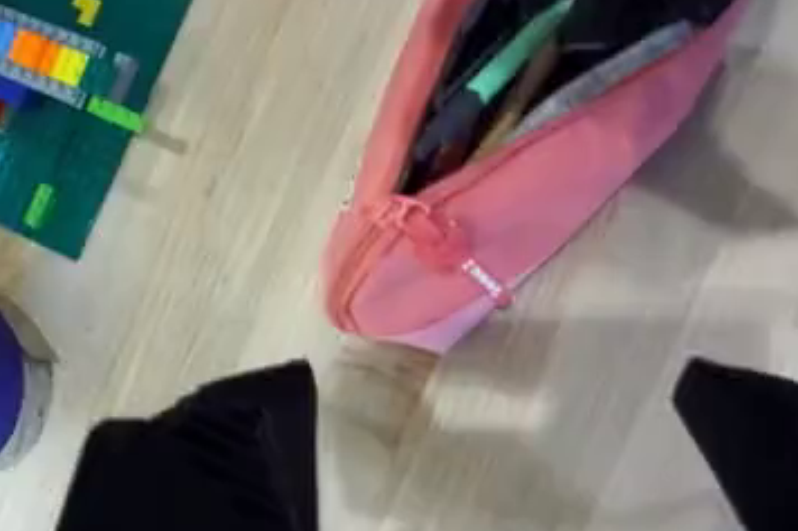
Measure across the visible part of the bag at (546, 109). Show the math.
Real span ≈ 10.3 cm
Edges: (411, 36), (642, 161)
Span in the image = √((642 − 411)² + (161 − 36)²) = 263 px
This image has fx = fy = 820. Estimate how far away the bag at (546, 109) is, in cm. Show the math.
Depth = focal length × real span ÷ span in the image = 820 × 10.3 ÷ 263 = 32.1 cm
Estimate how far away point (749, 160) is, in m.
0.36
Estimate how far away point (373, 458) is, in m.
0.39
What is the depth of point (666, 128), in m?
0.32
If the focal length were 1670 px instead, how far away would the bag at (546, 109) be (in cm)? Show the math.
Depth = focal length × real span ÷ span in the image = 1670 × 10.3 ÷ 263 = 65.4 cm
